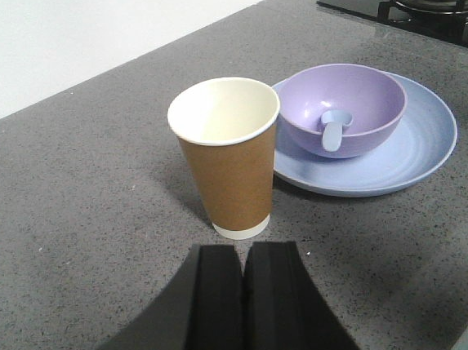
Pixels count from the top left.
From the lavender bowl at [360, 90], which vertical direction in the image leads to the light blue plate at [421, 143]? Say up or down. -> down
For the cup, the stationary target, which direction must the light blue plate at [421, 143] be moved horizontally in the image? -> left
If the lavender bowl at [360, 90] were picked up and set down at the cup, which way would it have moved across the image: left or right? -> left
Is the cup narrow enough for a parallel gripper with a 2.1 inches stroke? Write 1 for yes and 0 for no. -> 0
